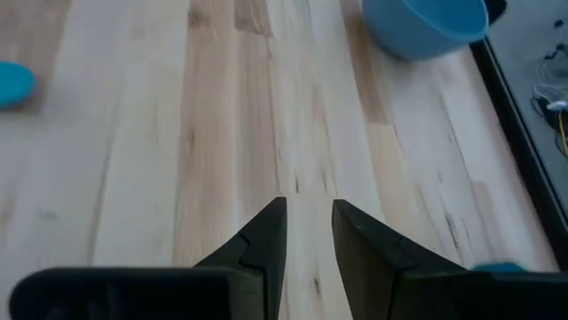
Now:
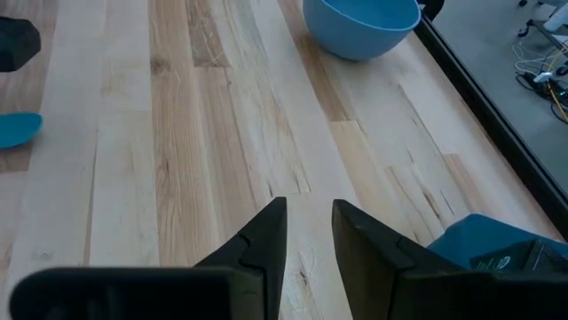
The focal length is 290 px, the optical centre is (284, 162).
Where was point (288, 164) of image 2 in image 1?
[319, 160]
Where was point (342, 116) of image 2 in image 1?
[380, 118]
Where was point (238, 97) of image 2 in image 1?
[277, 74]
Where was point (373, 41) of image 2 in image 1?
[433, 44]
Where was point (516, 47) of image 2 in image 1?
[539, 69]
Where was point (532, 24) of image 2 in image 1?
[562, 49]
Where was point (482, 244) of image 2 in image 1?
hidden
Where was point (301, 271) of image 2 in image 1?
[315, 279]
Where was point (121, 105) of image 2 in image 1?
[150, 57]
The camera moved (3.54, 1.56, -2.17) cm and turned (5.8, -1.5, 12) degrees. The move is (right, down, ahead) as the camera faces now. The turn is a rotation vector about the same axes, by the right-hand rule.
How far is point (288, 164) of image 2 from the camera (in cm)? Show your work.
Same point in image 1: (319, 160)
Lens distortion: small
With the camera's turn undone = (319, 160) rotated by (-5.8, 1.5, -12) degrees = (329, 181)
Parallax in x = 329 - 288 = 41 px
Pixels from centre = 329 - 284 = 45 px
Depth = (focal length · move right - pixels from centre · move ahead) / parallax = (290 · 3.54 - 45 · (-2.17)) / 41 = (1026.6 - (-97.65)) / 41 = 1124.25 / 41 = 27.4 cm
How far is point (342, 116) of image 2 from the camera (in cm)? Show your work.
Same point in image 1: (380, 118)
Lens distortion: small
With the camera's turn undone = (380, 118) rotated by (-5.8, 1.5, -12) degrees = (379, 128)
Parallax in x = 379 - 342 = 37 px
Pixels from centre = 379 - 284 = 95 px
Depth = (focal length · move right - pixels from centre · move ahead) / parallax = (290 · 3.54 - 95 · (-2.17)) / 37 = (1026.6 - (-206.15)) / 37 = 1232.75 / 37 = 33.3 cm
